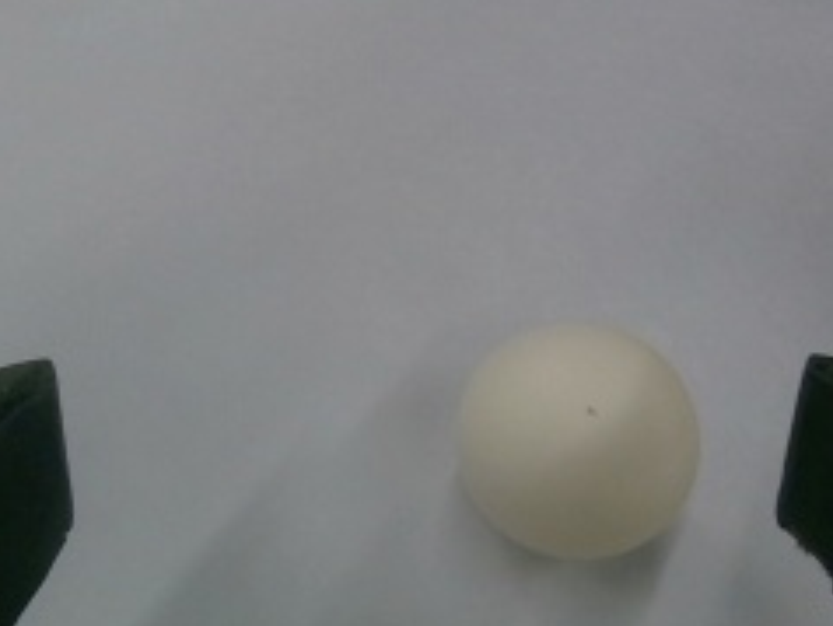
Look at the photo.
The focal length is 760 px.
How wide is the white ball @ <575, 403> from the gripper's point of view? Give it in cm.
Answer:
Just about 3.7 cm.
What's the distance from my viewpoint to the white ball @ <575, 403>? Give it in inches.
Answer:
About 4.5 in from the camera.
